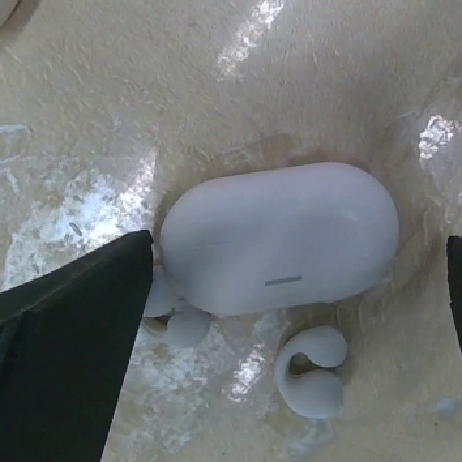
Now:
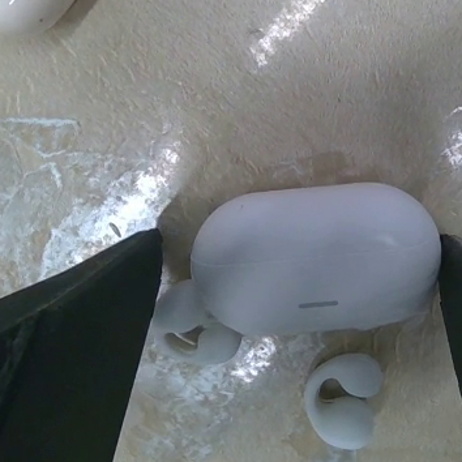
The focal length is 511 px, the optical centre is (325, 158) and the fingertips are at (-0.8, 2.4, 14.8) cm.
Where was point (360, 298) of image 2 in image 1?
[324, 271]
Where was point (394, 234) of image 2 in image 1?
[354, 209]
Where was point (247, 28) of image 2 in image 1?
[186, 22]
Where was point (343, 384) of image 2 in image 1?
[311, 357]
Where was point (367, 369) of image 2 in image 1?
[332, 341]
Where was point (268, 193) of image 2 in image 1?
[226, 179]
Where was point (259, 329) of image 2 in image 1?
[228, 309]
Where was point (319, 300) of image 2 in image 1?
[284, 276]
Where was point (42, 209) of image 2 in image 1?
[1, 215]
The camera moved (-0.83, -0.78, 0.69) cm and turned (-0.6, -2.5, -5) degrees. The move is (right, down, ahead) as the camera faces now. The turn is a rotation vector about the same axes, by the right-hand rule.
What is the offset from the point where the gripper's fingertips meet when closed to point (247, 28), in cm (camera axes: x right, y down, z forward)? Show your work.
Same point in image 1: (186, 22)
Lens distortion: small
Corrected for the turn = (186, 22) rotated by (0.6, 2.5, 5) degrees = (222, 7)
Parallax in x = 222 - 247 = -25 px
Pixels from centre = 222 - 325 = -103 px
Depth = (focal length * move right - pixels from centre * move ahead) / parallax = (511 * (-0.83) - (-103) * 0.69) / (-25) = (-424.13 - (-71.07)) / (-25) = -353.06 / (-25) = 14.1 cm
Right of the camera = (x - centre x) * depth / focal length = (247 - 325) * 14.1 / 511 = -2.2 cm
Down from the camera = (y - centre y) * depth / focal length = (28 - 158) * 14.1 / 511 = -3.6 cm
Offset = (right, down, depth) - fingertips = (-2.2, -3.6, 14.1) - (-0.8, 2.4, 14.8) = (-1.4, -6.0, -0.7) cm
Between the fingers? no
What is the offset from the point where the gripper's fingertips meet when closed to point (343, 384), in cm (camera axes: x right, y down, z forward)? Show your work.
Same point in image 1: (311, 357)
Lens distortion: small
Corrected for the turn = (311, 357) rotated by (0.6, 2.5, 5) degrees = (316, 350)
Parallax in y = 350 - 384 = -34 px
Pixels from centre = 350 - 158 = 192 px
Depth = (focal length * move down - pixels from centre * move ahead) / parallax = (511 * (-0.78) - 192 * 0.69) / (-34) = (-398.58 - 132.48) / (-34) = -531.06 / (-34) = 15.6 cm
Right of the camera = (x - centre x) * depth / focal length = (343 - 325) * 15.6 / 511 = 0.5 cm
Down from the camera = (y - centre y) * depth / focal length = (384 - 158) * 15.6 / 511 = 6.9 cm
Offset = (right, down, depth) - fingertips = (0.5, 6.9, 15.6) - (-0.8, 2.4, 14.8) = (1.3, 4.5, 0.8) cm
Between the fingers? no
